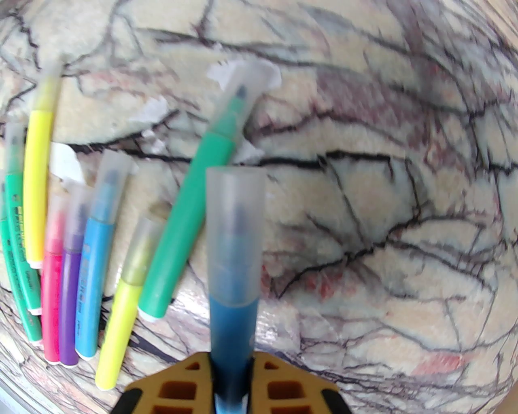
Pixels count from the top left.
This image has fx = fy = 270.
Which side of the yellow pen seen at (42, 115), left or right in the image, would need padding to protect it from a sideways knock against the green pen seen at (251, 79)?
right
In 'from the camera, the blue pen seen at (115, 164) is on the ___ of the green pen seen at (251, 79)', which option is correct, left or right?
left
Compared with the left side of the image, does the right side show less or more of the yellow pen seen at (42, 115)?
less
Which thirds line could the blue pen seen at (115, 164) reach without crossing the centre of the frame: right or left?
left
